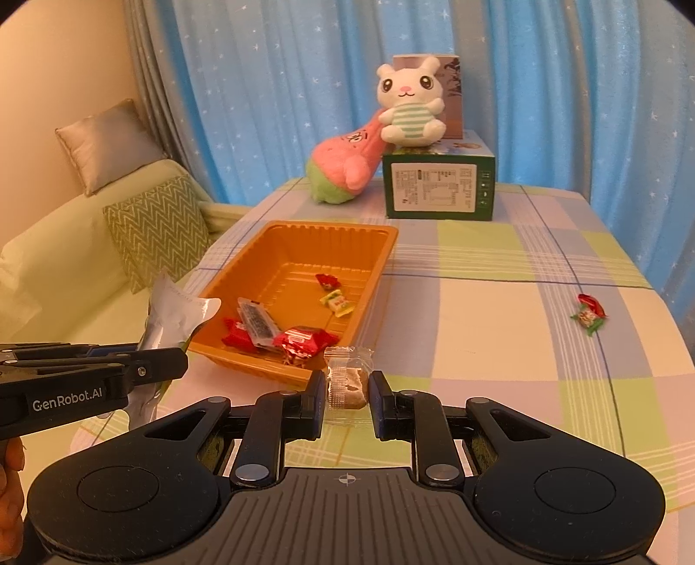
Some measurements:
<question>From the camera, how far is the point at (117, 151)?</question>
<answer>1058 mm</answer>
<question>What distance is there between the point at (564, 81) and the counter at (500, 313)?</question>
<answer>653 mm</answer>
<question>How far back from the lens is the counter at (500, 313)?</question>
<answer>389 mm</answer>
